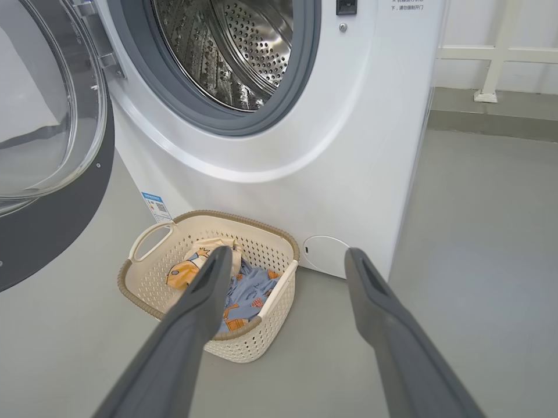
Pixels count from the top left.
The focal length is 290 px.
* **point [104, 85] observed depth:** 45.6 cm
* **point [191, 109] observed depth:** 46.6 cm
* **point [296, 234] observed depth:** 52.2 cm
* **point [34, 359] observed depth:** 51.6 cm
* **point [431, 156] observed depth:** 88.1 cm
* **point [138, 140] observed depth:** 54.7 cm
* **point [385, 147] observed depth:** 34.3 cm
